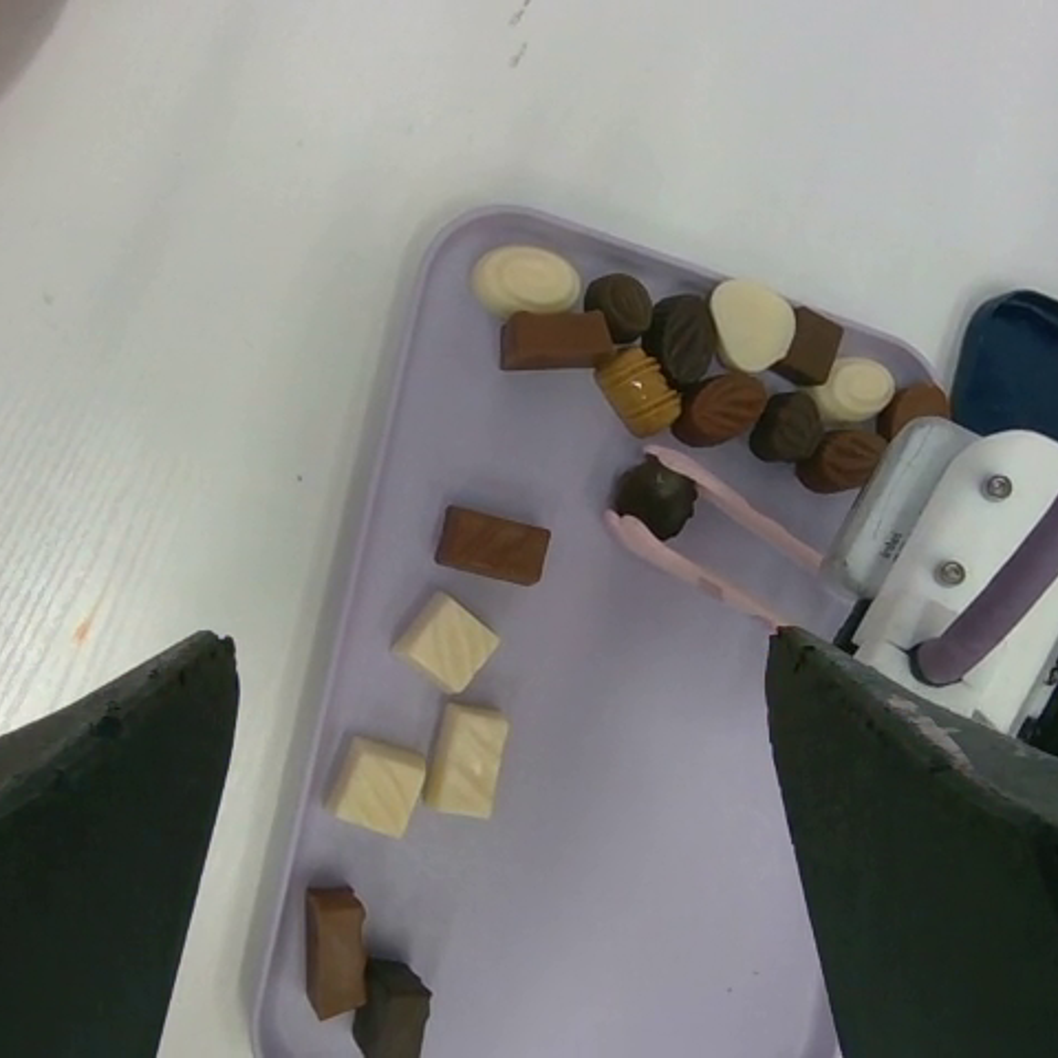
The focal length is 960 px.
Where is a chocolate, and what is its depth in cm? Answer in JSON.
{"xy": [492, 545], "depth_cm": 31.8}
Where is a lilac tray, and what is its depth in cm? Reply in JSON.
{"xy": [596, 915], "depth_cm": 33.8}
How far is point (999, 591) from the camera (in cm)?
16.0
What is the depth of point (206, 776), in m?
0.133
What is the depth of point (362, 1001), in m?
0.298
